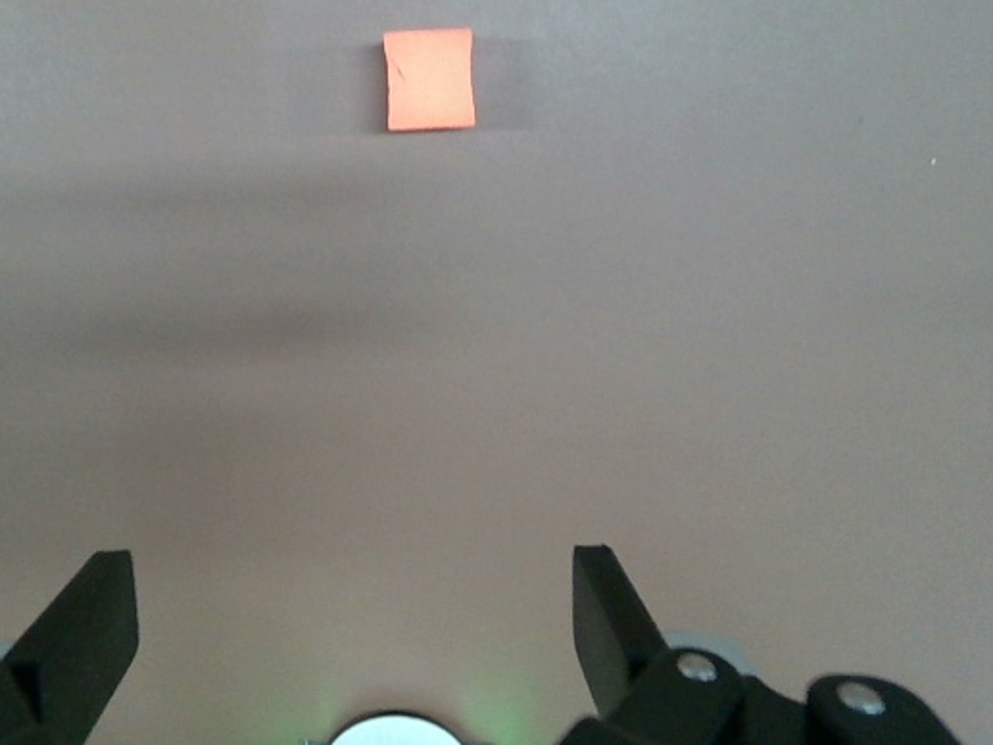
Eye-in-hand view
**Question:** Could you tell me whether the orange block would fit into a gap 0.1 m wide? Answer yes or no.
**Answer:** Yes

